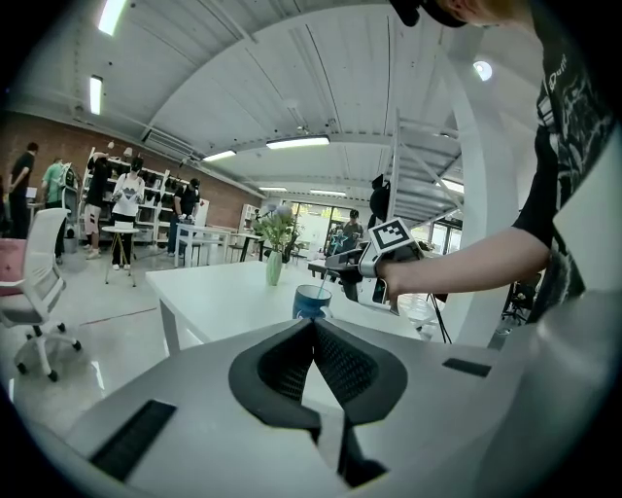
Is point (373, 145) in excess of 2 meters from the lens? Yes.
Can you tell how far point (365, 183) is from the camera (metres)? Roughly is fine. 5.4
Find the distance between point (307, 235) and the camera. (in metres) Roughly is fine. 6.1
From the camera, how far is point (402, 144) (metres)? Roughly is fine. 1.0
Compute the depth of point (311, 123) in camera coordinates. (in metres) Roughly is fine. 2.8
Give the depth of point (324, 208) relative to the camera. (in metres) Roughly is fine. 5.9
